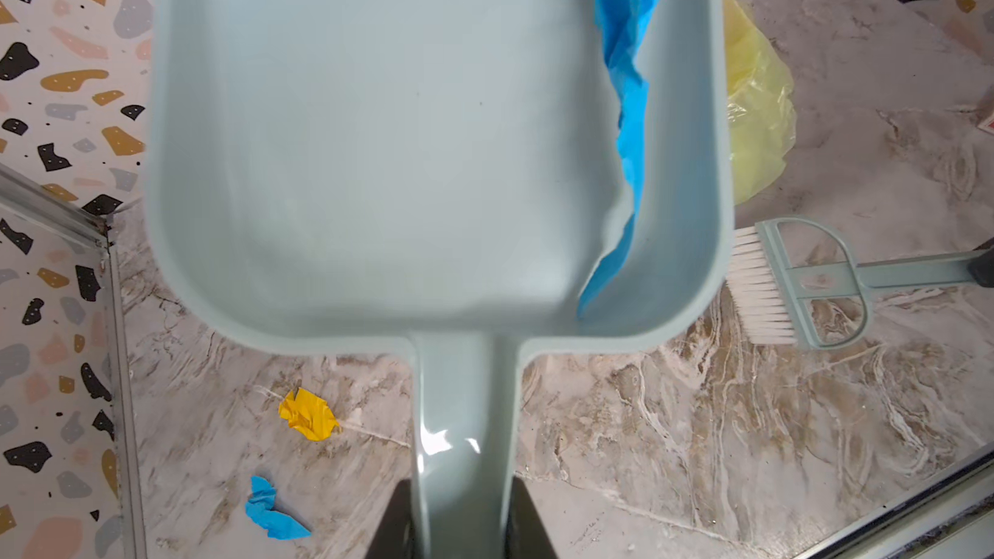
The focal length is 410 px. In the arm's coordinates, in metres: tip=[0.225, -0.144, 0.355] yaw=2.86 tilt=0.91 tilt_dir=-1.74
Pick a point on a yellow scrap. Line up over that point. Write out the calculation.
Yellow scrap: pixel (308, 413)
Where the gripper would land: (451, 511)
Offset right in the image ≈ -0.209 m
Offset up in the image ≈ 0.069 m
Image right, in the arm's axes = (cos(yaw), sin(yaw)) = (cos(2.86), sin(2.86)) = (-0.961, 0.278)
Image up, in the arm's axes = (-sin(yaw), cos(yaw)) = (-0.278, -0.961)
Move = offset right × image right + offset up × image up = -0.209 × (-0.961, 0.278) + 0.069 × (-0.278, -0.961) = (0.182, -0.124) m
Goal = tip + move = (0.225, -0.144) + (0.182, -0.124) = (0.407, -0.268) m
Length of the move = √(0.182² + (-0.124)²) = 0.220 m
Lined up to begin with (within 0.02 m)? 0.220 ≥ 0.02, so no
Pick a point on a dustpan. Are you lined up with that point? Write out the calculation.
Dustpan: pixel (384, 129)
Where the gripper would land: (451, 511)
Offset right in the image ≈ -0.012 m
Offset up in the image ≈ 0.081 m
Image right, in the arm's axes = (cos(yaw), sin(yaw)) = (cos(2.86), sin(2.86)) = (-0.961, 0.278)
Image up, in the arm's axes = (-sin(yaw), cos(yaw)) = (-0.278, -0.961)
Move = offset right × image right + offset up × image up = -0.012 × (-0.961, 0.278) + 0.081 × (-0.278, -0.961) = (-0.011, -0.081) m
Goal = tip + move = (0.225, -0.144) + (-0.011, -0.081) = (0.214, -0.225) m
Length of the move = √((-0.011)² + (-0.081)²) = 0.082 m
Lined up (within 0.02 m)? 0.082 ≥ 0.02, so no
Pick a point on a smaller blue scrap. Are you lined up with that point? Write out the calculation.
Smaller blue scrap: pixel (264, 511)
Where the gripper would land: (451, 511)
Offset right in the image ≈ -0.244 m
Offset up in the image ≈ -0.022 m
Image right, in the arm's axes = (cos(yaw), sin(yaw)) = (cos(2.86), sin(2.86)) = (-0.961, 0.278)
Image up, in the arm's axes = (-sin(yaw), cos(yaw)) = (-0.278, -0.961)
Move = offset right × image right + offset up × image up = -0.244 × (-0.961, 0.278) + (-0.022) × (-0.278, -0.961) = (0.241, -0.047) m
Goal = tip + move = (0.225, -0.144) + (0.241, -0.047) = (0.466, -0.191) m
Length of the move = √(0.241² + (-0.047)²) = 0.246 m
Lined up (within 0.02 m)? 0.246 ≥ 0.02, so no
